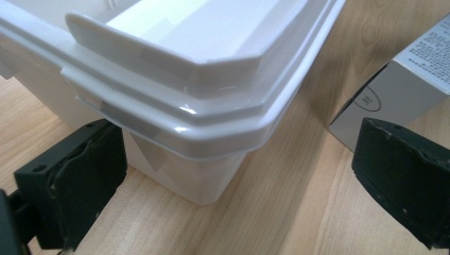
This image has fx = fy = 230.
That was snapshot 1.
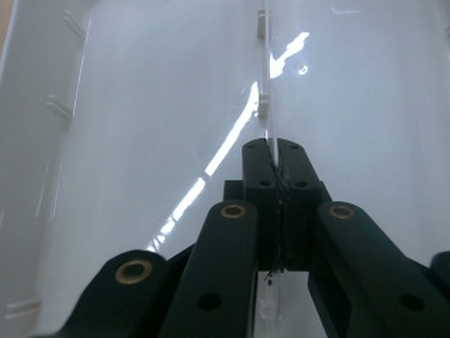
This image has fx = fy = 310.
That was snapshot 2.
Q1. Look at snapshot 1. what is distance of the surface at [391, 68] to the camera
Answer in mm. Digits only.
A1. 142

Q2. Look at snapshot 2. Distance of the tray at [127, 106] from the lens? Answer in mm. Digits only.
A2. 166

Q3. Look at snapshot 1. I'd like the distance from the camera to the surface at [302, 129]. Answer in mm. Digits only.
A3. 212

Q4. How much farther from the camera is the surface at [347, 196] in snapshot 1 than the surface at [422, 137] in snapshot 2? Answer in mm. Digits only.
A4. 38

